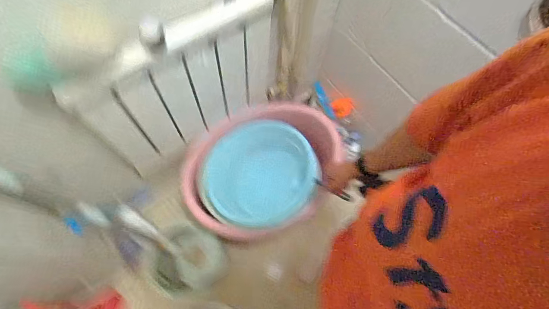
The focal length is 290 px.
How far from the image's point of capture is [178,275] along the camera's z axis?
118.9 cm

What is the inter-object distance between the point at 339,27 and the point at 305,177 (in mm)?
635

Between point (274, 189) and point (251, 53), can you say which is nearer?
point (274, 189)

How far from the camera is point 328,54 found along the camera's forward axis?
1310 mm

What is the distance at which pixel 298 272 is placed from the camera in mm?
1302

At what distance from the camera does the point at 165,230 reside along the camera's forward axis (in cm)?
121.6

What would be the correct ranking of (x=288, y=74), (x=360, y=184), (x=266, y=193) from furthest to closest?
1. (x=288, y=74)
2. (x=266, y=193)
3. (x=360, y=184)

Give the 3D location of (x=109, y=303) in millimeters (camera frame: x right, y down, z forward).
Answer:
(-641, 579, 1147)

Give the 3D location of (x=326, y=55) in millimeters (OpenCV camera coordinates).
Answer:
(231, -441, 1312)

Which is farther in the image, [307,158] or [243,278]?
[243,278]

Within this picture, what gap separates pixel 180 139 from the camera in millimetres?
1060

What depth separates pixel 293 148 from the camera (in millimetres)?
1056

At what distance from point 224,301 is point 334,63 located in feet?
3.700

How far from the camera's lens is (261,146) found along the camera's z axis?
41.21 inches

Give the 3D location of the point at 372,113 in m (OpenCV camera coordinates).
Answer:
(0.461, -0.194, 1.385)

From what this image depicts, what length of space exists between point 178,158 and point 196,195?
0.195 meters

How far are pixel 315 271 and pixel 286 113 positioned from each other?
0.702 metres

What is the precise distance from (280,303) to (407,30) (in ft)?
3.762

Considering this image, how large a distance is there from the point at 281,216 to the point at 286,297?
461 millimetres

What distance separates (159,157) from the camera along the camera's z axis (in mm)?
1082

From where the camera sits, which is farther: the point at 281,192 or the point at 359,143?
the point at 359,143

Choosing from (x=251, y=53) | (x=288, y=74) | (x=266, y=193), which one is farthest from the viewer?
(x=288, y=74)

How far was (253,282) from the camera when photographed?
1253 millimetres
